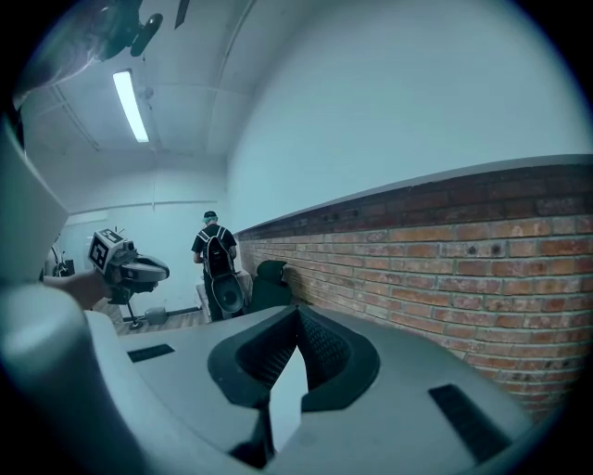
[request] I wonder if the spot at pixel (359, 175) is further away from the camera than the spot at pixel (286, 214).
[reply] No.
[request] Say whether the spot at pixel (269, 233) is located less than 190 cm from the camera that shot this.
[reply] Yes.
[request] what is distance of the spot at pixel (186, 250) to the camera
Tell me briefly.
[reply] Roughly 219.4 cm.
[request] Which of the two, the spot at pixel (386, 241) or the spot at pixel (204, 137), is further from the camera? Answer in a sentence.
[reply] The spot at pixel (204, 137) is deeper.
